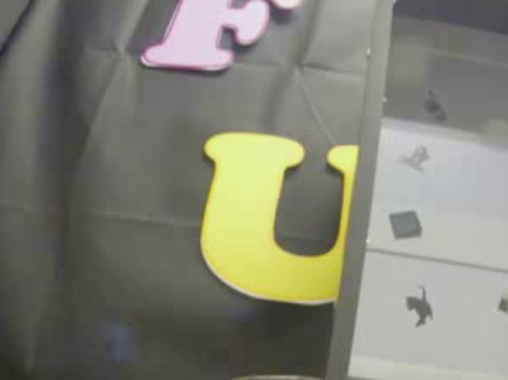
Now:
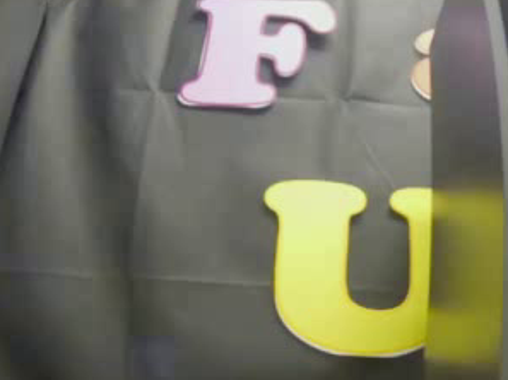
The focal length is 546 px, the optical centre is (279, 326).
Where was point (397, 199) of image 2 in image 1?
[335, 155]
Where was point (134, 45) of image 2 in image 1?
[111, 13]
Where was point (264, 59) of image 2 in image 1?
[227, 28]
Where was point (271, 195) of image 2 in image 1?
[211, 145]
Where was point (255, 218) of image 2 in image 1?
[194, 164]
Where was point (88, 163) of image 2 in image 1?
[50, 111]
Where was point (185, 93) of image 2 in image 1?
[148, 55]
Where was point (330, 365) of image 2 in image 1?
[249, 309]
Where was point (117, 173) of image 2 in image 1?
[74, 121]
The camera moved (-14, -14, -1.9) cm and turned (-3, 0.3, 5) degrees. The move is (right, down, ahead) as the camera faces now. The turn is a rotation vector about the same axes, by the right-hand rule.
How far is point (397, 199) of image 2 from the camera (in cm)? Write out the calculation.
In image 1: (335, 155)
Lens distortion: too large to triangulate
Estimated depth ≈ 88.6 cm
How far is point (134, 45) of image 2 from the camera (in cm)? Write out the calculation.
In image 1: (111, 13)
Lens distortion: too large to triangulate
Estimated depth ≈ 93.9 cm
